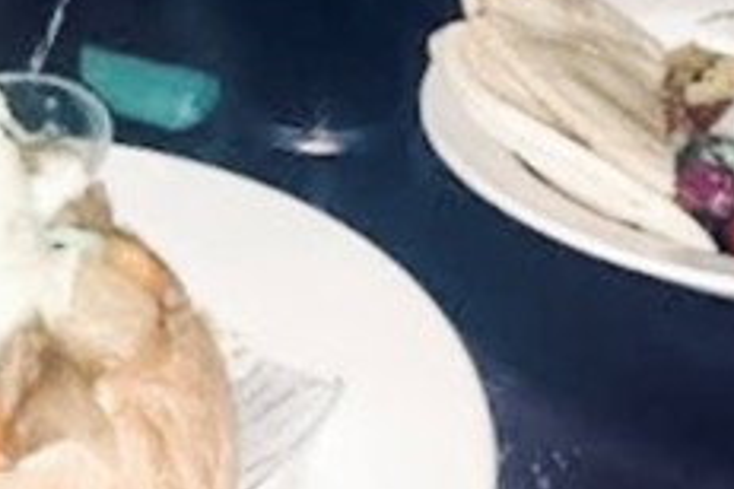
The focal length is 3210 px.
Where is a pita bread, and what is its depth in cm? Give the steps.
Pixel: (564, 154)
Edge pixels: (430, 52), (713, 249)
Size in the image = sqrt((713 - 430)^2 + (249 - 52)^2) = 345 px
Physical size ≈ 9.3 cm
Depth = focal length * physical size / size in the image = 3210 * 9.3 / 345 = 86.5 cm
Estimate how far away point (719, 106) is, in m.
0.93
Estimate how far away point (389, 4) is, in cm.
97.1
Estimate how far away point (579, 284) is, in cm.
86.1
